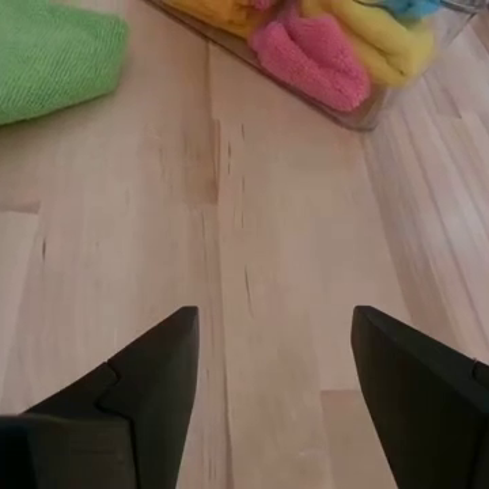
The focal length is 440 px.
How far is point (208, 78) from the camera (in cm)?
31.4
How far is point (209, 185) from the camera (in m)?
0.262
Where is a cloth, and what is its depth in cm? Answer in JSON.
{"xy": [300, 45], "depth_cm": 31.6}
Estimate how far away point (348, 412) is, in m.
0.212
